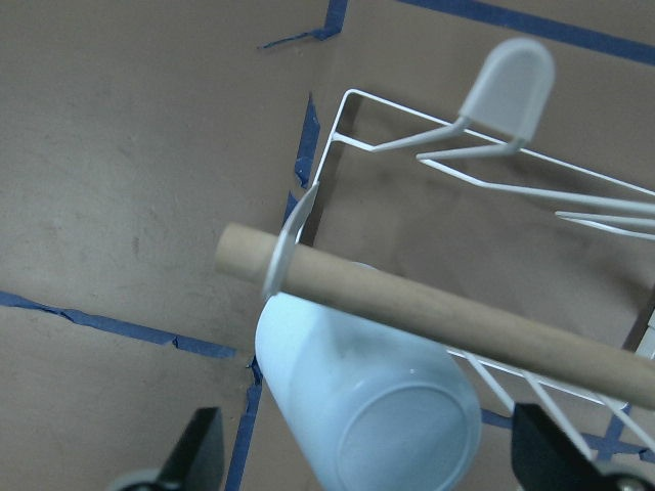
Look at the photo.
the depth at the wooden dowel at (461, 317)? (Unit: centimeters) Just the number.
12.1
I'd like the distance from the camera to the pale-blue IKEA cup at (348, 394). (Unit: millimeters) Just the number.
144
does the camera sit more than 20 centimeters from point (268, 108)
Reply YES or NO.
YES.
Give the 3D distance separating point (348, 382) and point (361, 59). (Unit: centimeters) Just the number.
19.4
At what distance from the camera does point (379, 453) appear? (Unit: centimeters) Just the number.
14.5
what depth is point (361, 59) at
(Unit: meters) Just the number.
0.272
